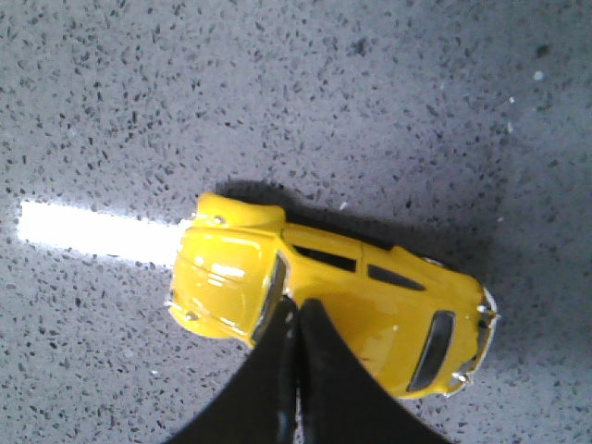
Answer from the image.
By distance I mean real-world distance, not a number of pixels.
Pixel 173,351 lies at a distance from pixel 105,286 of about 3.5 centimeters.
The range from the camera to pixel 320,96 is 15.9 centimeters.
The camera sees pixel 131,141 at a depth of 16.5 centimeters.
The distance between the lens and pixel 173,351 is 17.4 centimeters.
